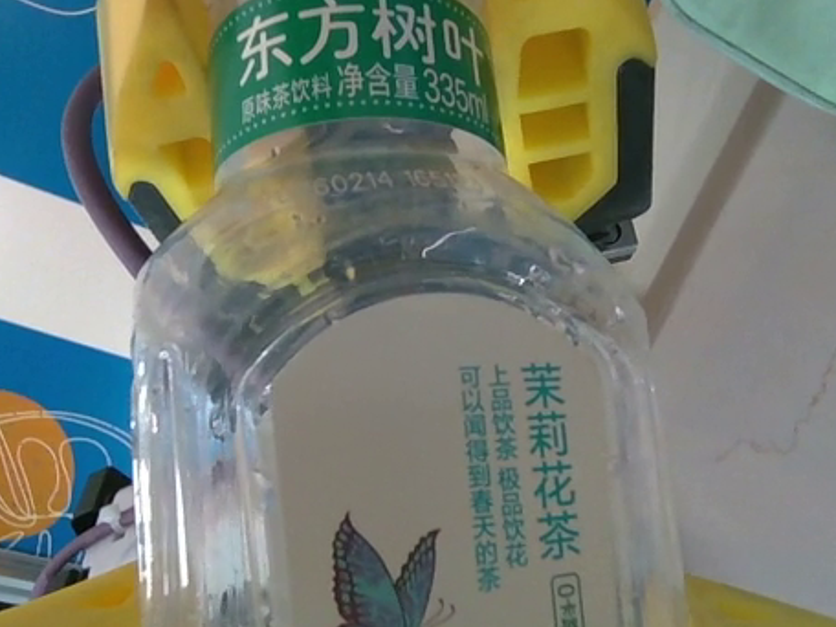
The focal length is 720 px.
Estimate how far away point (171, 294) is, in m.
0.071
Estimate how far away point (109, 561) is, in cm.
33.4
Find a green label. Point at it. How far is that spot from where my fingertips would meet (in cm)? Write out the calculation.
Where the fingertips would meet: at (434, 602), depth ≈ 9.4 cm
Green label: at (343, 46), depth ≈ 8.0 cm
Forward = object depth - fingertip depth = 8.0 - 9.4 = -1.4 cm
Right of the fingertips ≈ -1.0 cm
Down from the fingertips ≈ -6.7 cm
Distance = √(forward² + right² + down²) = √((-1.4)² + (-1.0)² + (-6.7)²) = 6.9 cm
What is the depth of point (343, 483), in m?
0.061
